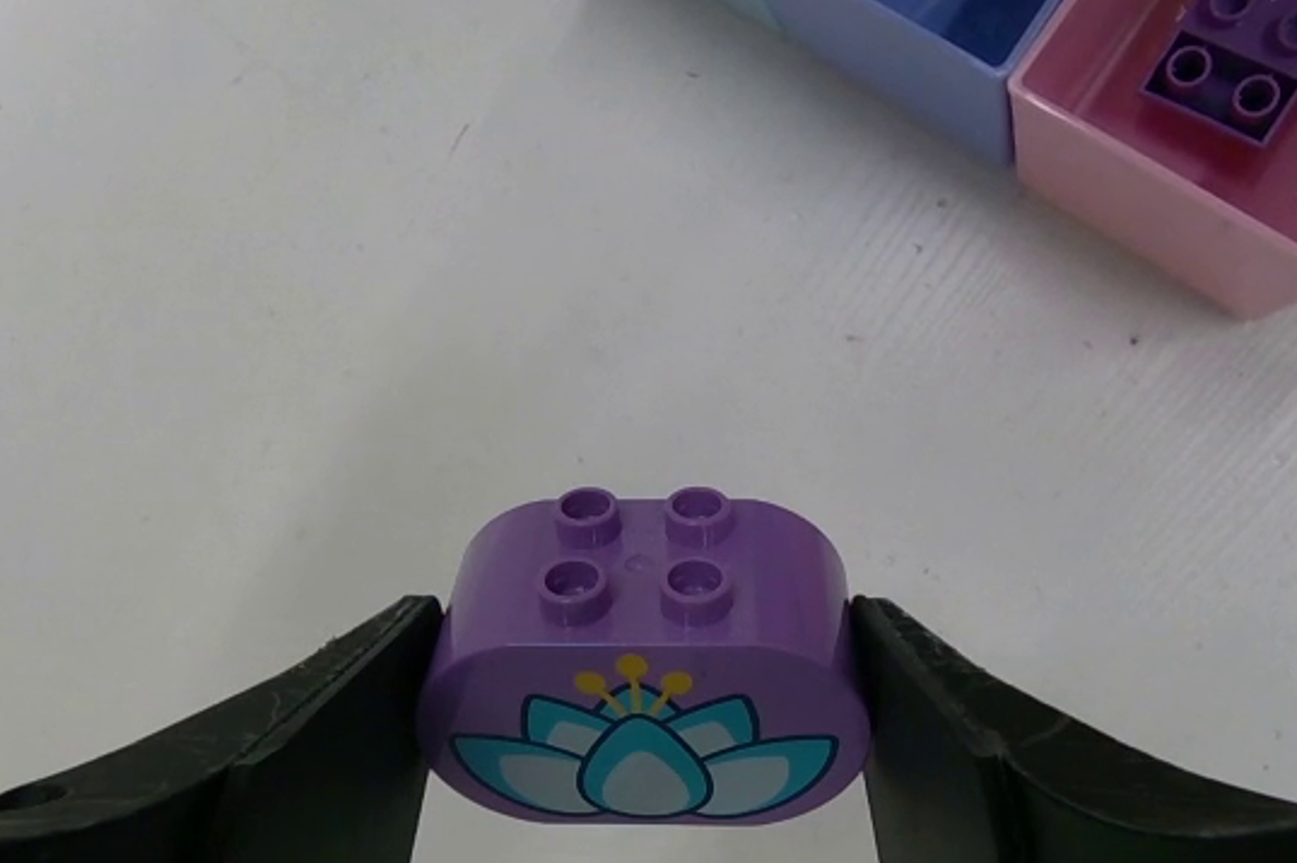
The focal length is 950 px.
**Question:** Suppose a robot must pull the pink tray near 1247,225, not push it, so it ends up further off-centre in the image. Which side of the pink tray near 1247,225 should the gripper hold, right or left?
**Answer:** right

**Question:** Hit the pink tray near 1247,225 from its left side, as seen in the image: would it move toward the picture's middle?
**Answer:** no

